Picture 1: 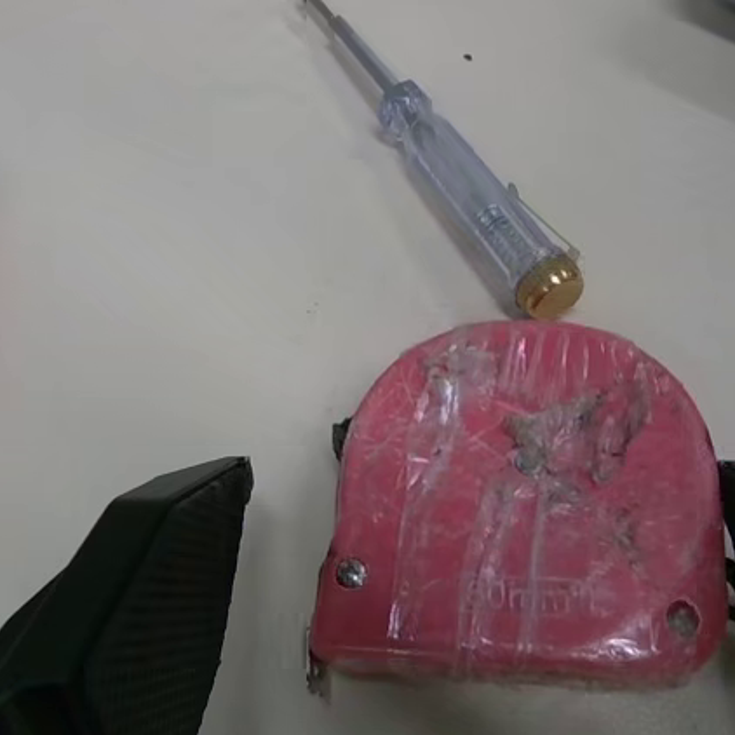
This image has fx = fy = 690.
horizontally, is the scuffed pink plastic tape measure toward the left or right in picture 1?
Right.
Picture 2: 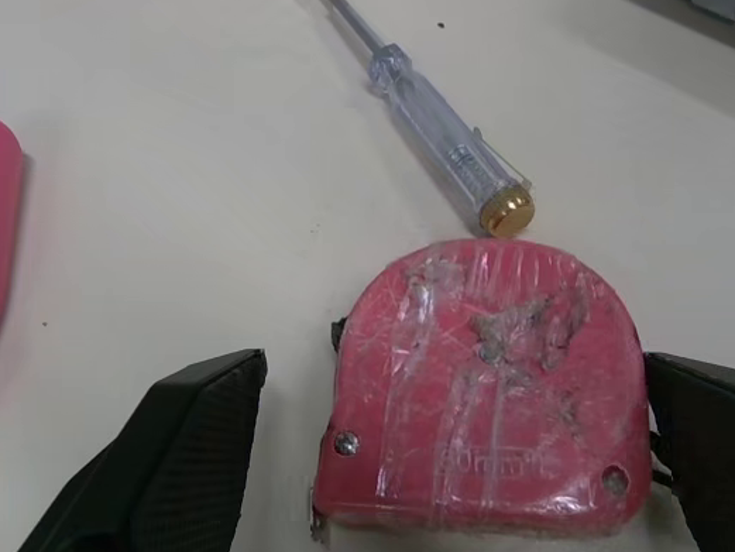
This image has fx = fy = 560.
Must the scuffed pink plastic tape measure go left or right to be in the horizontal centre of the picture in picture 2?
Left.
